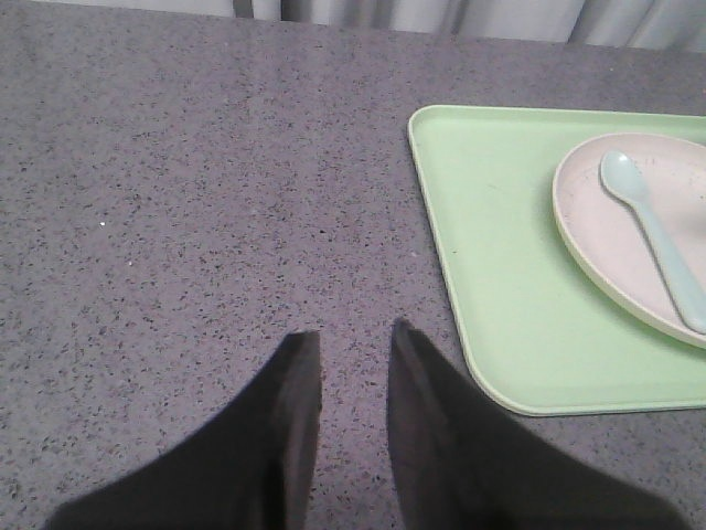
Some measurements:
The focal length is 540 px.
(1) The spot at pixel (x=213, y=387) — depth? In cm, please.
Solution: approximately 28.4 centimeters
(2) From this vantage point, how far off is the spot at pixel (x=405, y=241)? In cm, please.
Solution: approximately 36.8 centimeters
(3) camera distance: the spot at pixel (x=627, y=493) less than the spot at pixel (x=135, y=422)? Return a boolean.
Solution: true
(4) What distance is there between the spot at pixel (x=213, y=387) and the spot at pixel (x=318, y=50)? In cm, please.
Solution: approximately 34.4 centimeters
